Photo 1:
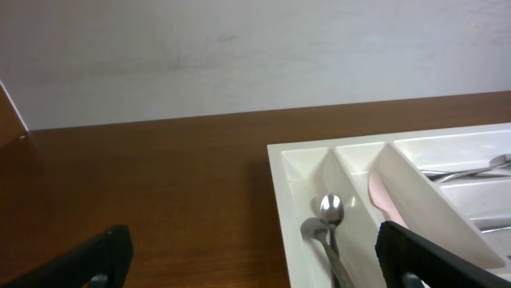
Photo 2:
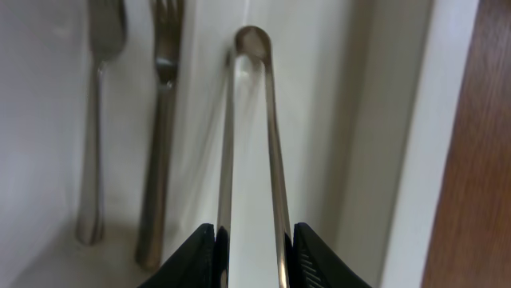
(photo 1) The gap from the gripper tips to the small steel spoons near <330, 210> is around 23.4 cm.
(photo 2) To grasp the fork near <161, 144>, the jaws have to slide left.
